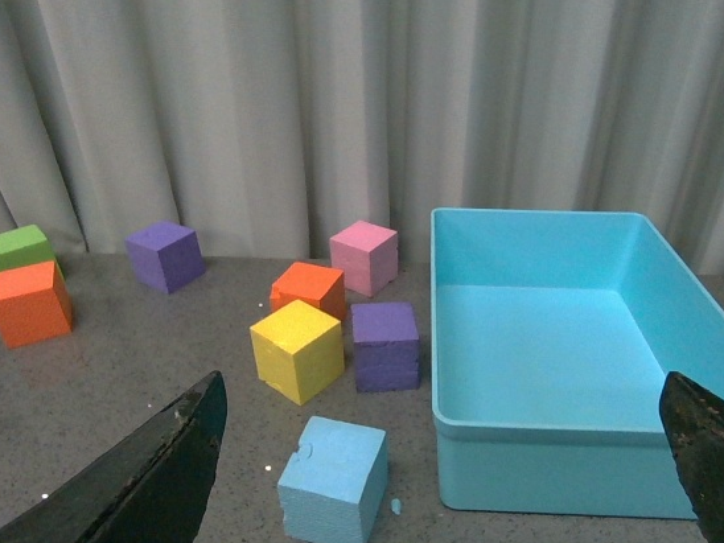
The sideways and vertical offset from the gripper's axis to the light-blue bin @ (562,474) is 10.6 cm to the right and 22.6 cm down.
The forward offset of the light-blue bin from the gripper's fingertips along the gripper's pointing direction is 15.9 cm.
